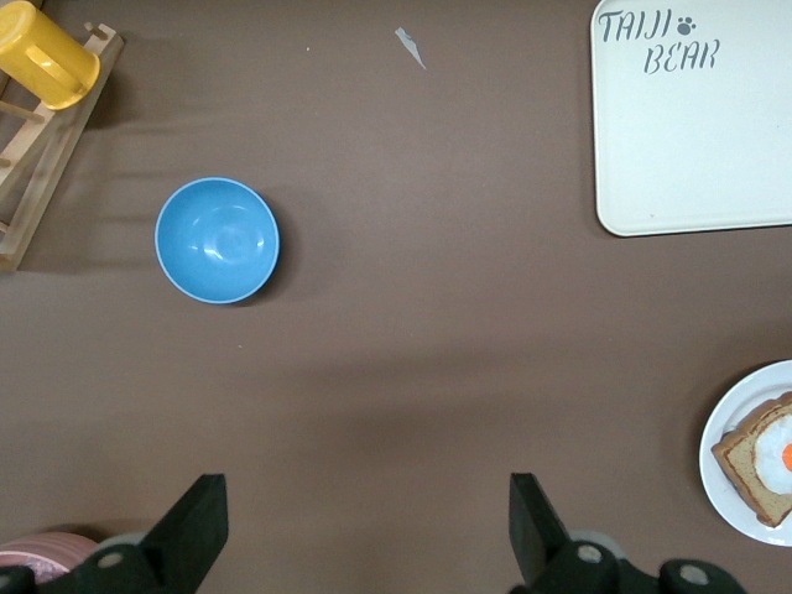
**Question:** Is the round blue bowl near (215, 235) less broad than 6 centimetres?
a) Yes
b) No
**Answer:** b

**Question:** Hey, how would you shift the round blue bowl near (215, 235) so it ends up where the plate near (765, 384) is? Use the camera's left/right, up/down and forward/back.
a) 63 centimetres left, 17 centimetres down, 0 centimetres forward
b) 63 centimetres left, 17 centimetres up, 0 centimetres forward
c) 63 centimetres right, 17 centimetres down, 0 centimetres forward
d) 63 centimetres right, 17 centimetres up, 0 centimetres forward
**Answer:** c

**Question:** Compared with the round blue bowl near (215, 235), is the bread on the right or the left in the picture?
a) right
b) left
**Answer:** a

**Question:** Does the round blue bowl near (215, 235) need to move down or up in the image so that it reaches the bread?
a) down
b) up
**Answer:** a

